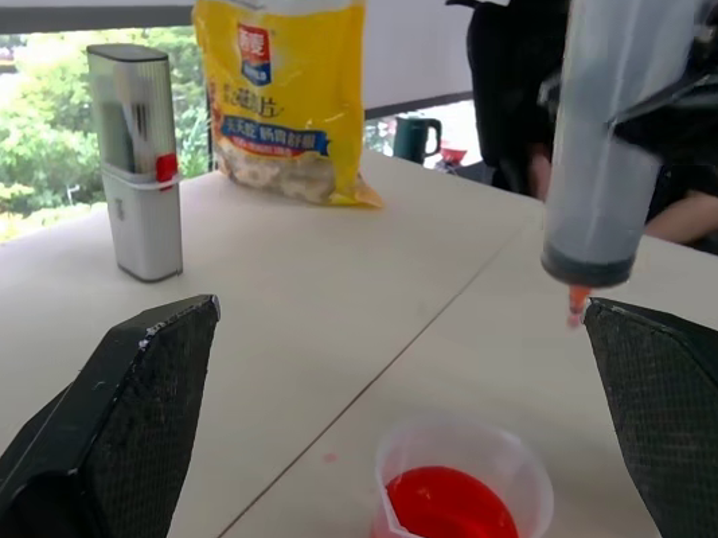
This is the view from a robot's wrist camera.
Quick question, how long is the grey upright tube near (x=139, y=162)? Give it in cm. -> Approx. 19.8 cm
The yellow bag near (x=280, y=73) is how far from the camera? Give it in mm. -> Approx. 574 mm
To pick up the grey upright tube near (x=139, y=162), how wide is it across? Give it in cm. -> Approx. 6.6 cm
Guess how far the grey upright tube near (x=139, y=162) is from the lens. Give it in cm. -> Approx. 43.0 cm
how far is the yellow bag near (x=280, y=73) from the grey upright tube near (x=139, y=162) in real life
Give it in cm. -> Approx. 21.5 cm
